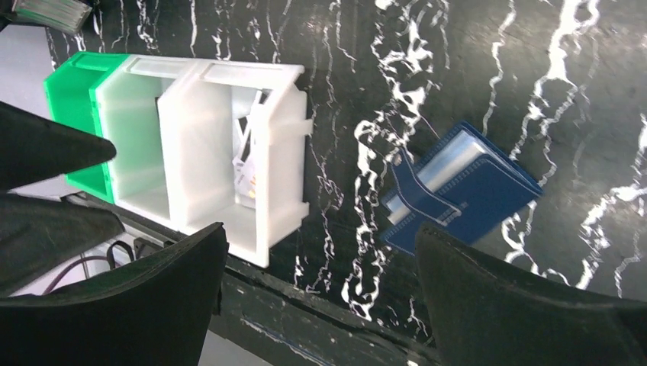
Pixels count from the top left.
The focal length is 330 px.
Say whether the spot at (11, 184) is located less than 0.1 metres from the camera that shot this.
[A] No
[B] Yes
[A]

The spot at (474, 309) or the spot at (393, 193): which one is nearer the camera?
[A] the spot at (393, 193)
[B] the spot at (474, 309)
[B]

Which is closer to the camera if you compare the spot at (312, 52) and the spot at (566, 128)?
[A] the spot at (566, 128)
[B] the spot at (312, 52)
[A]

Taking 0.4 metres as the threshold, is the spot at (513, 248) beyond it from the camera?
[A] Yes
[B] No
[B]

Is the spot at (289, 125) less than 0.7 metres out from the lens?
[A] No
[B] Yes
[B]

